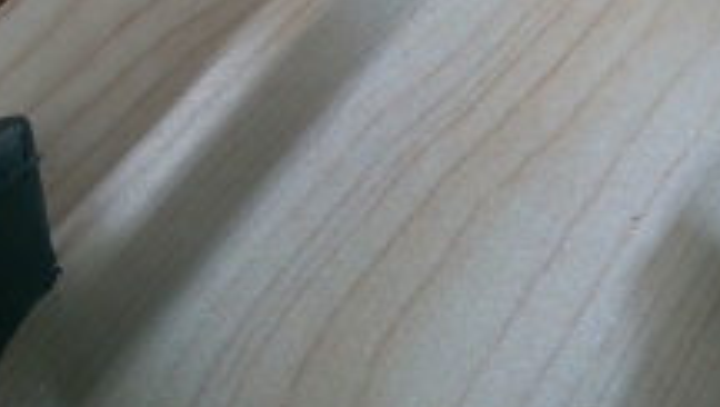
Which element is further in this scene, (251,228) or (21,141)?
(251,228)

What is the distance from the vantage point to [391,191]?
0.102m

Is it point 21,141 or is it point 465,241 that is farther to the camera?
point 465,241

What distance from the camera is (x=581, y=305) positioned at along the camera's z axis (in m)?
0.097

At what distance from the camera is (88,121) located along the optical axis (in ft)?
0.342

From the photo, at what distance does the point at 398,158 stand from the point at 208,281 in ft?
0.103

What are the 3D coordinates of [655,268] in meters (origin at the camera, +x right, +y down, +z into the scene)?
(0.040, 0.009, 0.099)

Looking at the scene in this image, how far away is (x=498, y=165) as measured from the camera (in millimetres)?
104

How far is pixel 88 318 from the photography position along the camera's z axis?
0.095 metres

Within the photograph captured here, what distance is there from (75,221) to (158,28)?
0.032 meters

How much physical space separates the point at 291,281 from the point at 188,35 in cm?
4.2

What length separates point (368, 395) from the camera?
93 mm

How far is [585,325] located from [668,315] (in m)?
0.011

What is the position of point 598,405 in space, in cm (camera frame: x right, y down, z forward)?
(3.0, 2.5, 9.3)

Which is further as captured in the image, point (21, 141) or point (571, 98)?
point (571, 98)

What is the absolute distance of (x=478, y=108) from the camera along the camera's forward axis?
107mm

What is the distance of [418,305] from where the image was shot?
0.317 feet

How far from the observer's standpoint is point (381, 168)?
0.103 m

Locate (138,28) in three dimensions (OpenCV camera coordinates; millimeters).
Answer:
(-34, -27, 110)

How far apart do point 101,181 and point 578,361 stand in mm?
69

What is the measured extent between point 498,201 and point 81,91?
0.063 m
